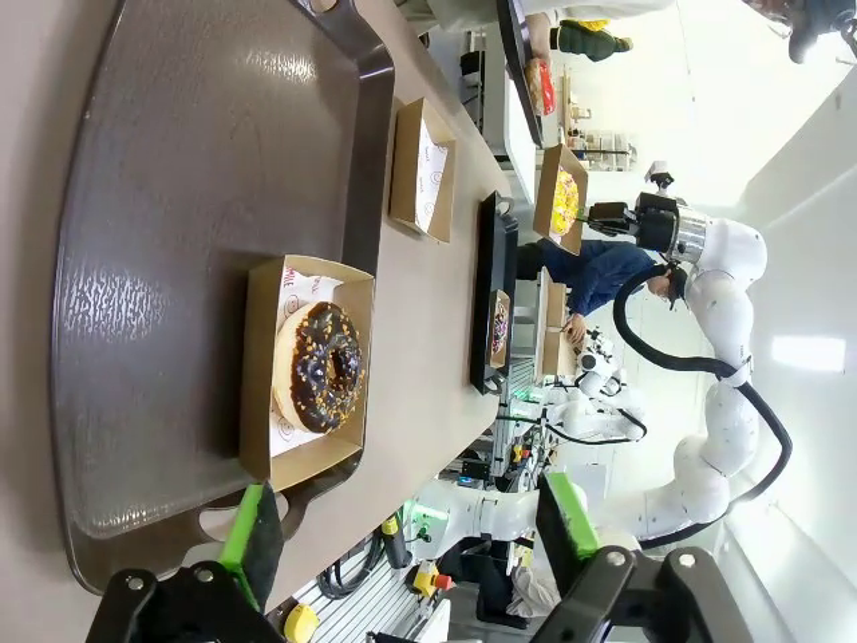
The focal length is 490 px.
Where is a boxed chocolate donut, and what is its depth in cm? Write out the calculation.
Pixel: (284, 452)
Edges: (297, 483), (312, 258)
Span in the image = √((312 - 297)² + (483 - 258)²) = 225 px
Actual span ≈ 15.4 cm
Distance from the camera = focal length × actual span / span in the image = 490 × 15.4 / 225 = 33.5 cm
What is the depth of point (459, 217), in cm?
78.1
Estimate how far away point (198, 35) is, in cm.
22.6
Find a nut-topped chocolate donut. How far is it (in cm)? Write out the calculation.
Pixel: (316, 351)
Edges: (317, 303), (317, 432)
Span in the image = 432 - 303 = 129 px
Actual span ≈ 9.0 cm
Distance from the camera = focal length × actual span / span in the image = 490 × 9.0 / 129 = 34.2 cm
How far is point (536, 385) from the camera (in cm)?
279.8
